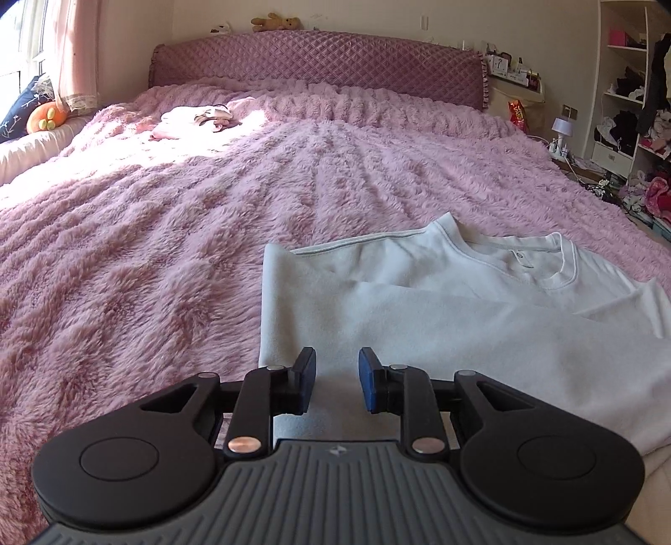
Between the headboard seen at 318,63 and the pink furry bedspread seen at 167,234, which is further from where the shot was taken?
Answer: The headboard
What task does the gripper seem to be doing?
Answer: Folding a white top
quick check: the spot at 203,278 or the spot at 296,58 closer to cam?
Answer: The spot at 203,278
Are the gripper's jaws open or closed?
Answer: Open
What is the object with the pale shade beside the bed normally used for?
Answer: It is used to light up the area around it.
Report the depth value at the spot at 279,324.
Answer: 19.6cm
